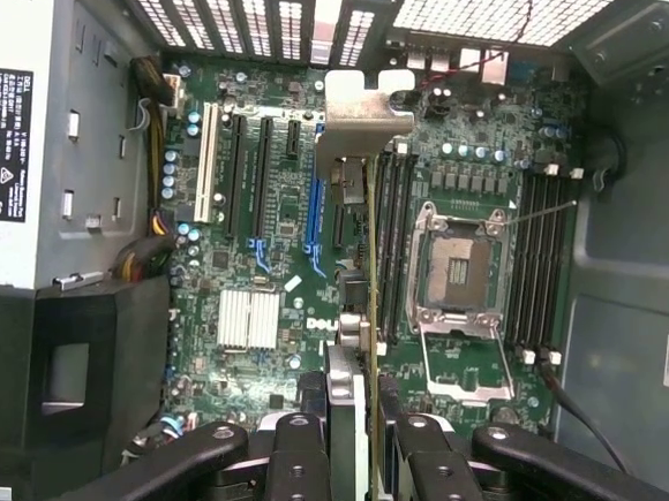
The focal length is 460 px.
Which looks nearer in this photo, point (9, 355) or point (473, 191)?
point (9, 355)

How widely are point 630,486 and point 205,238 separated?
11.82 inches

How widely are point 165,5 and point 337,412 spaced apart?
24.9 centimetres

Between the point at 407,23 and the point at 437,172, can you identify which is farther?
the point at 437,172

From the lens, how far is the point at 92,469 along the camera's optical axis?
0.753 ft

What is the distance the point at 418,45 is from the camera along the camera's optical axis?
0.326 metres

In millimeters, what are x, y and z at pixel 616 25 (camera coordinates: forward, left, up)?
(266, -165, 132)

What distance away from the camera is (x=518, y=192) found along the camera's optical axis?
0.357 m

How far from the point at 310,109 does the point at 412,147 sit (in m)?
0.082

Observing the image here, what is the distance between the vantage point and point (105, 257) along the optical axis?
0.265m

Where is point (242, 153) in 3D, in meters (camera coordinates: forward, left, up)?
(0.336, 0.068, 0.072)

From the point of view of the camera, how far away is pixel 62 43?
19.9 centimetres

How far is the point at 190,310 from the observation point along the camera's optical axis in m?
0.340

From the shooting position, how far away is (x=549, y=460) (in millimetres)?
92

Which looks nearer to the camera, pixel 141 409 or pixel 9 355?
pixel 9 355

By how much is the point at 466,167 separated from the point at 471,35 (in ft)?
0.308

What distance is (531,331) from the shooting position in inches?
14.20

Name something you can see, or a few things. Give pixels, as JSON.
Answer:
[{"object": "gpu", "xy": [360, 122]}]
